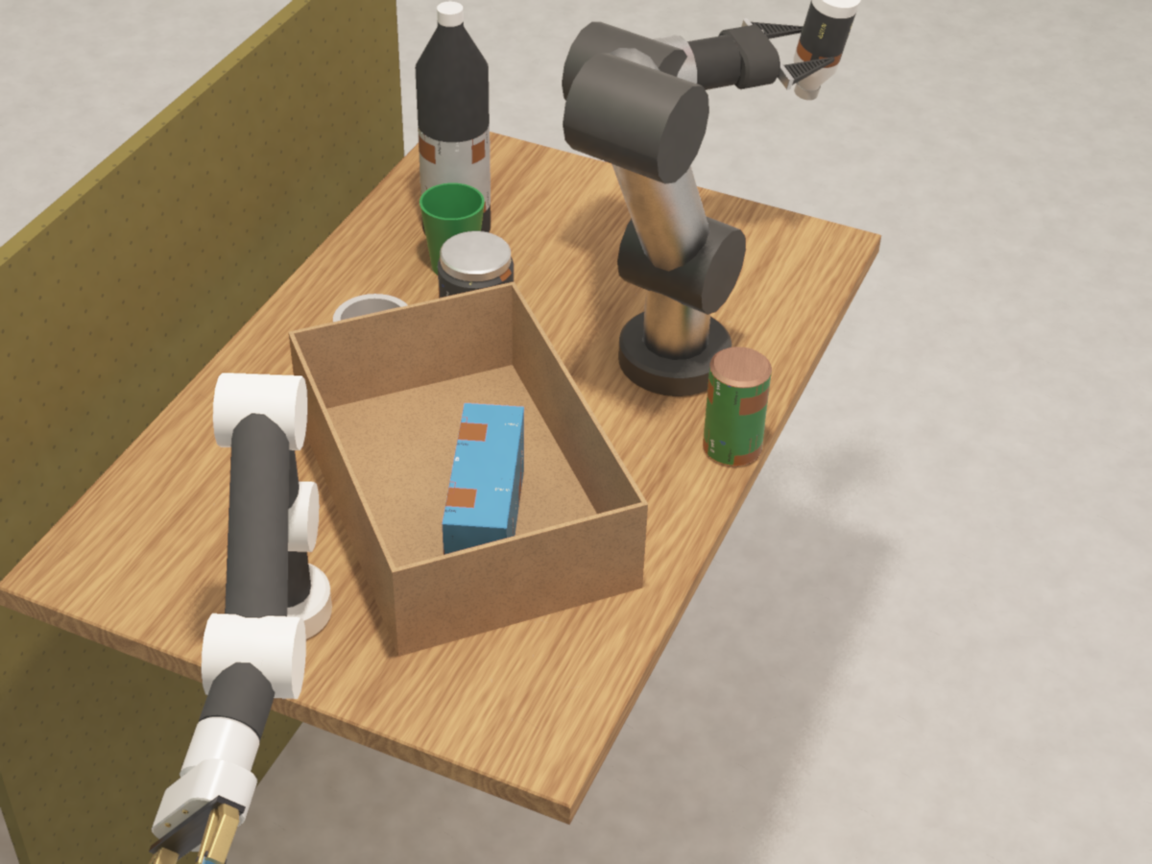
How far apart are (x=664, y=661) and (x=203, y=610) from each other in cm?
127.2

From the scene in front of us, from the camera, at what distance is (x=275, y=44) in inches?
82.62

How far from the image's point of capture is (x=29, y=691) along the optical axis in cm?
201.2

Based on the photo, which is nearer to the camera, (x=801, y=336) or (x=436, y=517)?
(x=436, y=517)

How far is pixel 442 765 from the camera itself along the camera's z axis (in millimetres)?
1630

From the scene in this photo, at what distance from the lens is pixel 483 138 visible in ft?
6.99

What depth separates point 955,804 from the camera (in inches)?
106.08

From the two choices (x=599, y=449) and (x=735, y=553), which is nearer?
(x=599, y=449)

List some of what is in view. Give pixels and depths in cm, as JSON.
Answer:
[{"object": "cup", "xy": [449, 214], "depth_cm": 216.7}, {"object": "can", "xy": [736, 405], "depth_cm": 185.9}]

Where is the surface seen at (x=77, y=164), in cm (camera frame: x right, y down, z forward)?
(-112.4, -60.3, 394.1)

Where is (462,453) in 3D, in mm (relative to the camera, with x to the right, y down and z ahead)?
(-116, 22, 1787)

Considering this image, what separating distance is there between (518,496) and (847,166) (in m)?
2.35

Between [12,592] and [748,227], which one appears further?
[748,227]

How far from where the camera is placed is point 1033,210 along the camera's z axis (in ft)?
12.74

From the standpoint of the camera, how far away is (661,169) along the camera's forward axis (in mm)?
1683

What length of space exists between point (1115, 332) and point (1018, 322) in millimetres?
195

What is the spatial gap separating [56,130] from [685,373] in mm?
2530

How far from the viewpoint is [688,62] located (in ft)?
6.42
